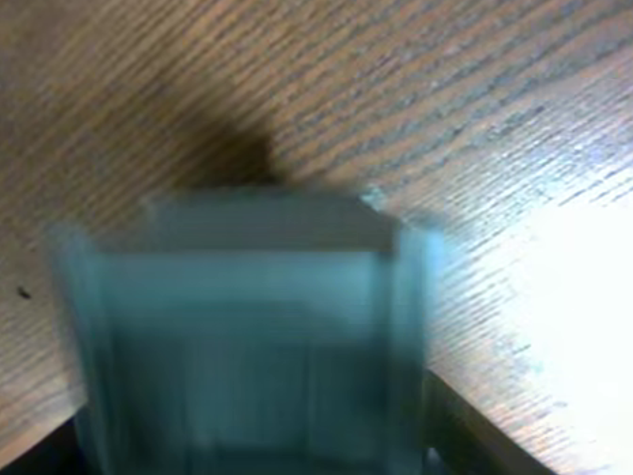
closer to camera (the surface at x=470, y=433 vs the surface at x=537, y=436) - the surface at x=470, y=433
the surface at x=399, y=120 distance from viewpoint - 11.0 centimeters
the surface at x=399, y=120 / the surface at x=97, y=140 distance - 7.7 centimeters
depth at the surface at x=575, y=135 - 11.2 centimeters
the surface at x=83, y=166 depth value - 11.1 centimeters
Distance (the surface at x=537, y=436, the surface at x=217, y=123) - 12.9 centimeters
